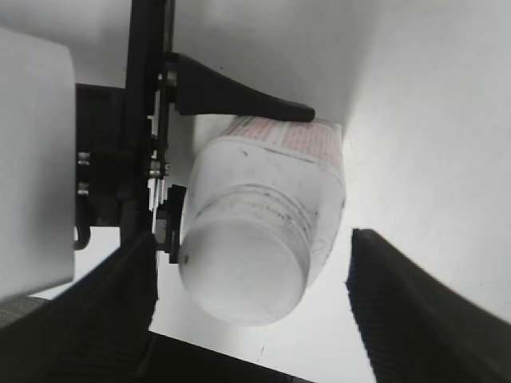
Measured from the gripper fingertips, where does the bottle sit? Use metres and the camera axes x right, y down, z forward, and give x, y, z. (0.004, -0.020, 0.001)
